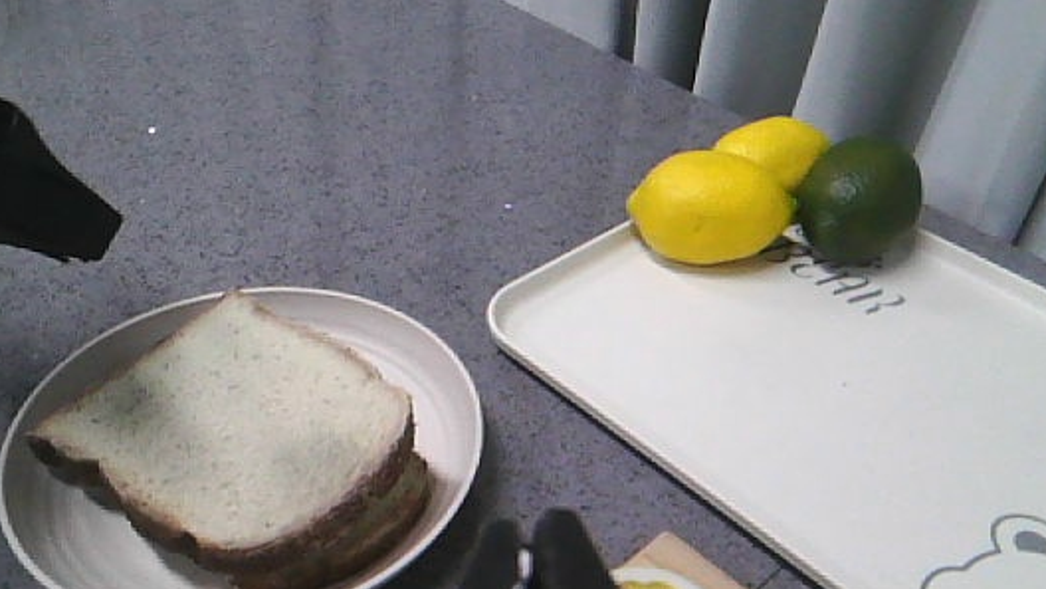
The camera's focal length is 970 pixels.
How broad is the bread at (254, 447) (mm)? 141 millimeters
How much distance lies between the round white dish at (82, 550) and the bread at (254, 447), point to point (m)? 0.087 meters
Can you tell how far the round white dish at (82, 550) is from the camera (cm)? 40.1 centimeters
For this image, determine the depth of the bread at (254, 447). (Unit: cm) 38.8 centimeters
